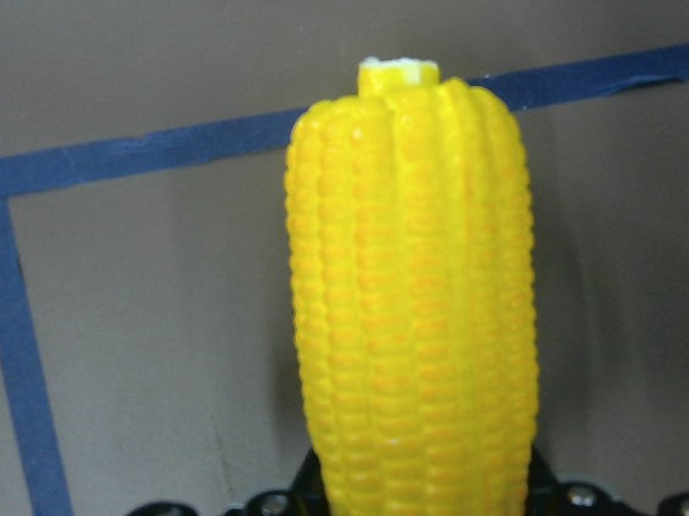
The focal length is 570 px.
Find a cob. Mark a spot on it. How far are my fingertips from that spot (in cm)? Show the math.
Where the fingertips would meet: pixel (417, 448), depth ≈ 16.0 cm
Cob: pixel (410, 315), depth ≈ 10.3 cm
Ahead = object depth − fingertip depth = 10.3 − 16.0 = -5.7 cm
Right of the fingertips ≈ -0.6 cm
Down from the fingertips ≈ -4.5 cm
Distance = √(ahead² + right² + down²) = √((-5.7)² + (-0.6)² + (-4.5)²) = 7.3 cm
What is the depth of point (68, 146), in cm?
14.0
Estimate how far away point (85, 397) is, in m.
0.144
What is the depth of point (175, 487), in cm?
14.7
